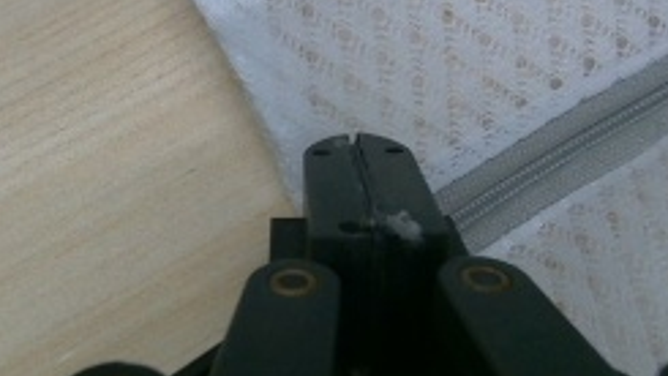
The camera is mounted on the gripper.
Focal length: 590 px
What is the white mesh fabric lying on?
The wooden surface
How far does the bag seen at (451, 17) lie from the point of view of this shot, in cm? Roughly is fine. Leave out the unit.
12
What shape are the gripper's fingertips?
Rounded at the ends
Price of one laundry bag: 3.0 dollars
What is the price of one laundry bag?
3.0 dollars
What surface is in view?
It is a light wood-grain surface.
